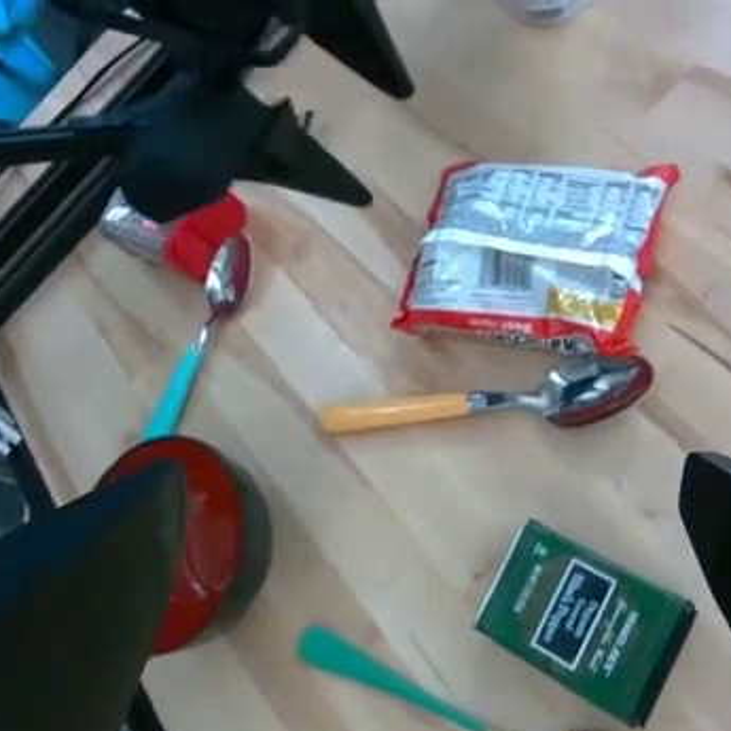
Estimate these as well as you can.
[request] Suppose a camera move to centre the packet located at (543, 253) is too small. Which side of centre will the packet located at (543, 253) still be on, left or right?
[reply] right
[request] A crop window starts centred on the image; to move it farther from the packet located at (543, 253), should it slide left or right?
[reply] left
